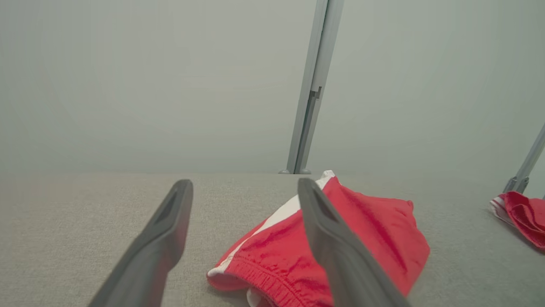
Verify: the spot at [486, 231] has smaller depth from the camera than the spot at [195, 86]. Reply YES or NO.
YES
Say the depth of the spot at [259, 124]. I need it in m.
0.749
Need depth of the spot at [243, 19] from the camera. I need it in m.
0.640
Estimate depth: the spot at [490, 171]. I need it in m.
1.089
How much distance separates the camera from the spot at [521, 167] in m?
1.125
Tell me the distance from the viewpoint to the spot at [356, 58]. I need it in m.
0.768
